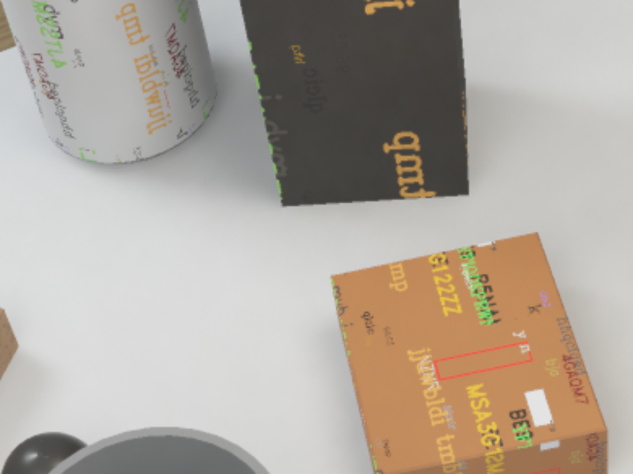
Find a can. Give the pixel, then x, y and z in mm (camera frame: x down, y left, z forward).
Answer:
(101,17), at (-81, 80, 631)

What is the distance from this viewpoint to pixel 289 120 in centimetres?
63.0

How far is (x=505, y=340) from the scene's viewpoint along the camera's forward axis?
1.879 ft

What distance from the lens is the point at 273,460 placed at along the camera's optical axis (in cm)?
58.6

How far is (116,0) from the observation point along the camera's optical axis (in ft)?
2.061

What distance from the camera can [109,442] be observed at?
481mm

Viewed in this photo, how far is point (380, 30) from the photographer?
0.596 meters

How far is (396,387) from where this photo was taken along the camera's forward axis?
56.5cm

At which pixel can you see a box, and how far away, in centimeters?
[468,377], 56.4 centimeters
